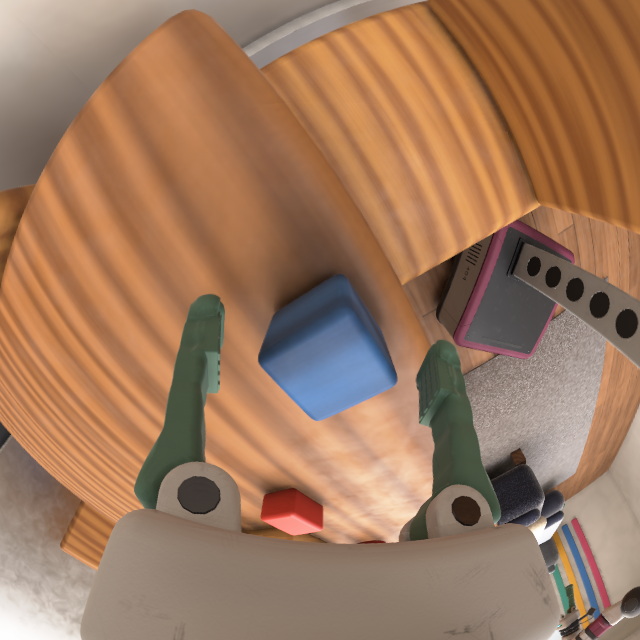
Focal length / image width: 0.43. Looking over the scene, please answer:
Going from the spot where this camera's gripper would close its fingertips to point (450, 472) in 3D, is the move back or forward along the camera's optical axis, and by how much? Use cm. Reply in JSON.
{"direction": "back", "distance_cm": 6.5}

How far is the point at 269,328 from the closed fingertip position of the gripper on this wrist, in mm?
31

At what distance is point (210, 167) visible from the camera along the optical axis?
0.124m

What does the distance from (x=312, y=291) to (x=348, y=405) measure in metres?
0.062

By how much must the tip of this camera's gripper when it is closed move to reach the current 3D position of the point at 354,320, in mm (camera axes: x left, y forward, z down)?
(-10, -26, -11)

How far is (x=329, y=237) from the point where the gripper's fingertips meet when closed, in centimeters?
5.5

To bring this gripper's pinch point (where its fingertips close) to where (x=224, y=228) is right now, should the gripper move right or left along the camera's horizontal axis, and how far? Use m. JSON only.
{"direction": "left", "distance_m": 0.056}

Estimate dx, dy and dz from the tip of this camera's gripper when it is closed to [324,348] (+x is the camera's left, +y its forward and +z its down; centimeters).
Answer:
(0.2, -2.1, 0.1)

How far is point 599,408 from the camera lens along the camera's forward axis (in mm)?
1342

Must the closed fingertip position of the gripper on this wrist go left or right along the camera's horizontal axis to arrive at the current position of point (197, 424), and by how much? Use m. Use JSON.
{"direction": "left", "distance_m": 0.037}

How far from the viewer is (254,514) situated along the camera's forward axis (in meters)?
0.296

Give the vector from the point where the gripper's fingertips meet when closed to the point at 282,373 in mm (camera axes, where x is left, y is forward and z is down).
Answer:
(20, -14, 13)

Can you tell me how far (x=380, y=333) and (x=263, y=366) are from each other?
67mm

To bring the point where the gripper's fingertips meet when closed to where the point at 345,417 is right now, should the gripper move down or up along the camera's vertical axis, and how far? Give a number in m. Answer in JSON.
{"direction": "down", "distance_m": 0.063}

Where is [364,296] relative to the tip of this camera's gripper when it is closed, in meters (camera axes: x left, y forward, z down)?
(-0.022, 0.022, -0.024)

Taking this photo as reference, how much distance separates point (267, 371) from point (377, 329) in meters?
0.063

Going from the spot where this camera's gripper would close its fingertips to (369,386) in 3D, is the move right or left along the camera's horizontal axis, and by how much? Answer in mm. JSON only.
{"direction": "right", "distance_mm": 19}

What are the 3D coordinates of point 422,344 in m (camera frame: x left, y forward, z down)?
(-0.069, 0.179, 0.017)

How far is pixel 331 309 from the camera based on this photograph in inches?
4.41

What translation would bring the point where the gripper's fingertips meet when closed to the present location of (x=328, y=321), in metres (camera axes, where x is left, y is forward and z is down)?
(0.000, -0.025, -0.010)
